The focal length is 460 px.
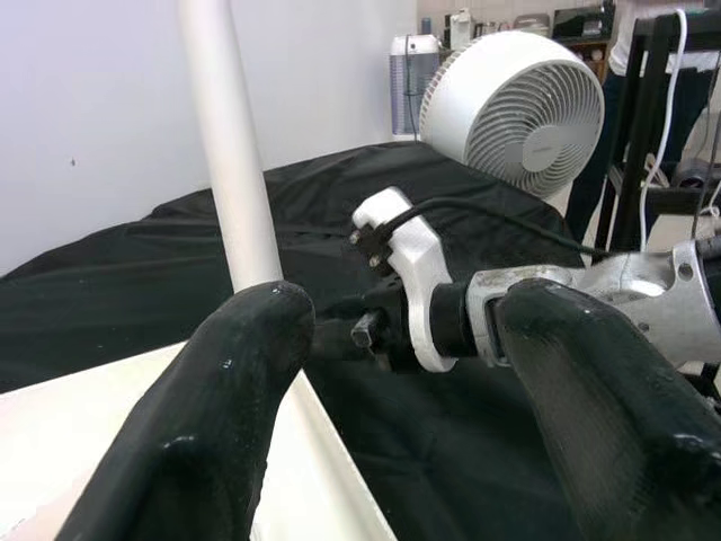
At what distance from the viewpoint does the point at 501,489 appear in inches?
11.04

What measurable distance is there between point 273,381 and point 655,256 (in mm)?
232

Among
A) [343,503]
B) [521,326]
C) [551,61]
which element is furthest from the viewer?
[551,61]

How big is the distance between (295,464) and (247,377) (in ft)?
0.797

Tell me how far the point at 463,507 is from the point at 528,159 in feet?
2.074

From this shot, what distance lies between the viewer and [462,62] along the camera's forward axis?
2.380ft

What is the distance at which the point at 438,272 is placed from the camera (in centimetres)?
29.0

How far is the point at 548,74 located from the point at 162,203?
629 mm

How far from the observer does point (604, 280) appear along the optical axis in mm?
247

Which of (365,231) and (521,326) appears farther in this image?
(365,231)

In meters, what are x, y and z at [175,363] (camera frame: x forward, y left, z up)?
(0.068, 0.028, -0.014)

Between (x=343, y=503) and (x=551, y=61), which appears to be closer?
(x=343, y=503)

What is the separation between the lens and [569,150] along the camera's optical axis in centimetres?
78.3

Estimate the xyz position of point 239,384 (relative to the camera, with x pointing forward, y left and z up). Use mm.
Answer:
(65, 17, -16)

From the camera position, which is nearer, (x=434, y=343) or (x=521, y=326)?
(x=521, y=326)

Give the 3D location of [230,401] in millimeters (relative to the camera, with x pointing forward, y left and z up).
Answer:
(62, 18, -18)

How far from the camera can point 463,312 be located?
269 millimetres

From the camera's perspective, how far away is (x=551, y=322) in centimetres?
7.9

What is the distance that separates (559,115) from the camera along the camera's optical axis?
747 millimetres

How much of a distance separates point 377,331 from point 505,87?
0.529 metres

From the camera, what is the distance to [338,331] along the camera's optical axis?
32.8cm

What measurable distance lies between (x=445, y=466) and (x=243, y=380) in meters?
0.267

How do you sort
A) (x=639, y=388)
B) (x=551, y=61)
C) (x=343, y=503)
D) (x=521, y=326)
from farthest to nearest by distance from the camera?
(x=551, y=61)
(x=343, y=503)
(x=521, y=326)
(x=639, y=388)
